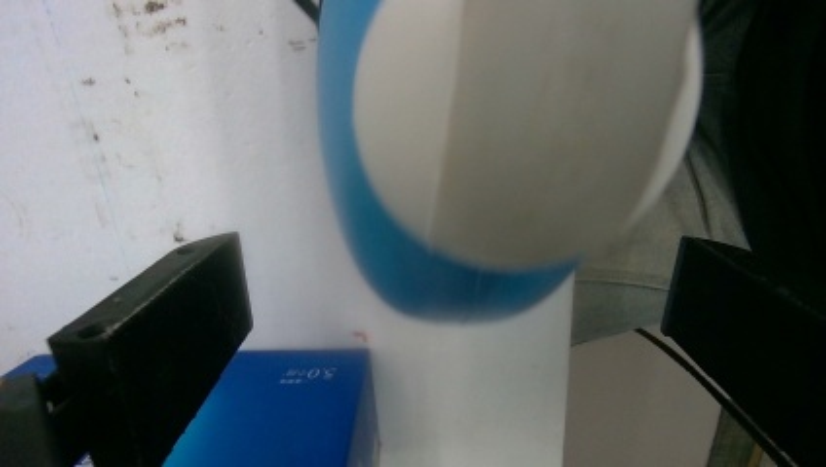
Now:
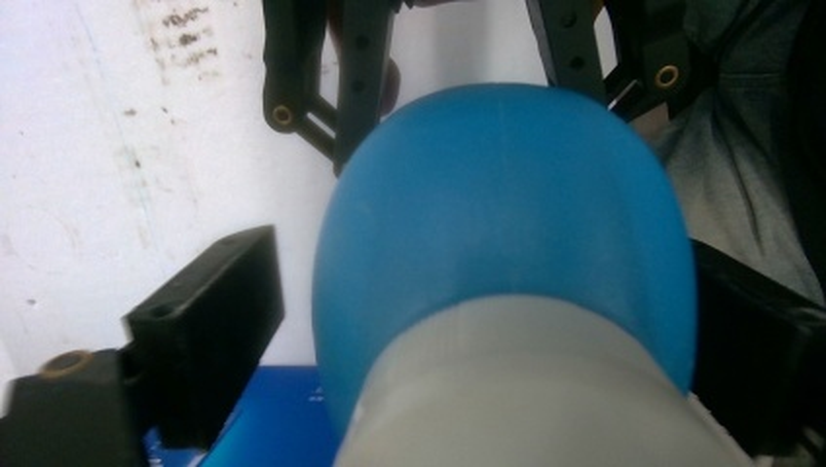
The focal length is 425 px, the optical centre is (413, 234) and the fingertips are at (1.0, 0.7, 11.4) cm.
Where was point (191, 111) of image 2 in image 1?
[157, 84]
